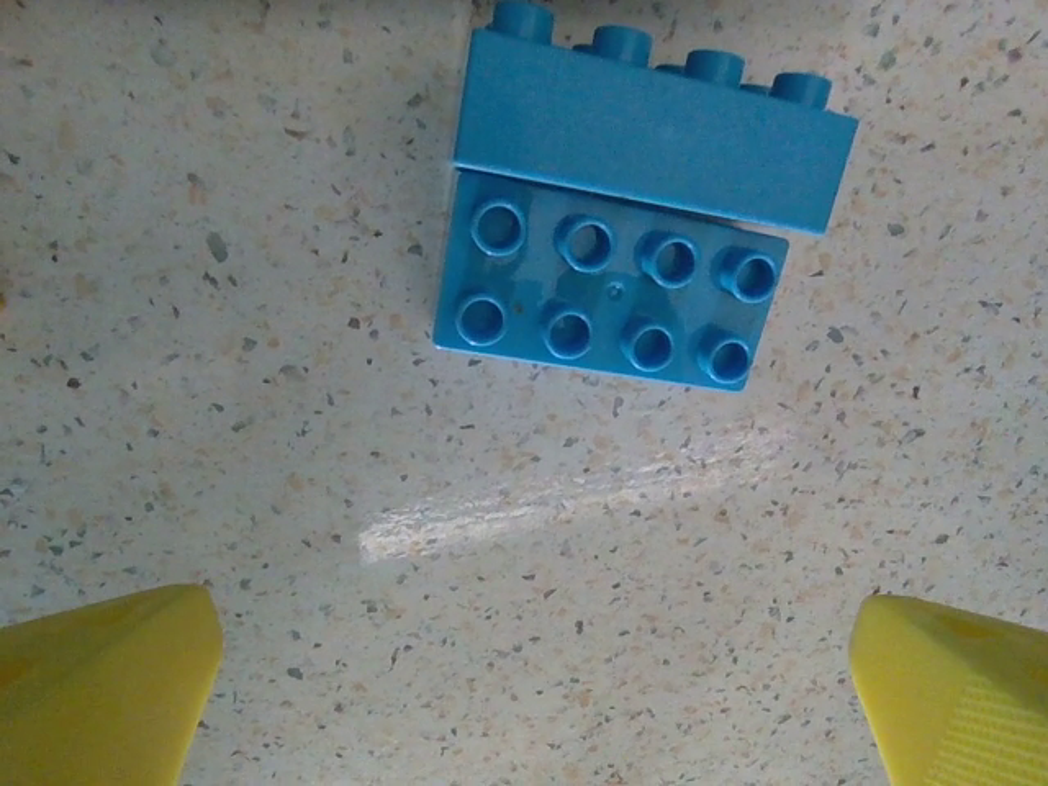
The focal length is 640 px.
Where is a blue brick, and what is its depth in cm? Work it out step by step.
Position in the image: (562, 277)
Edge pixels: (448, 257), (767, 315)
Size in the image = sqrt((767 - 448)**2 + (315 - 257)**2) = 324 px
Actual size ~ 6.2 cm
Depth = focal length * actual size / size in the image = 640 * 6.2 / 324 = 12.2 cm
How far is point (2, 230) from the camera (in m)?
0.12
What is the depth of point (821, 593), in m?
0.18
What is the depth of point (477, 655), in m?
0.17
